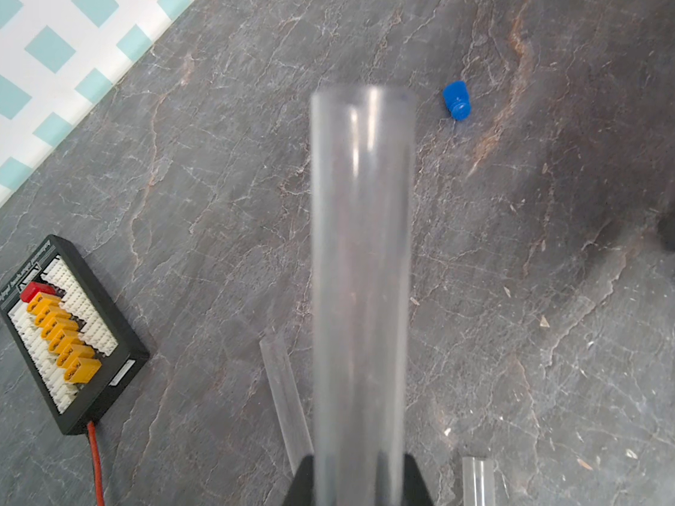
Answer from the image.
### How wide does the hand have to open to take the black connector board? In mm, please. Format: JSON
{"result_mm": 74}

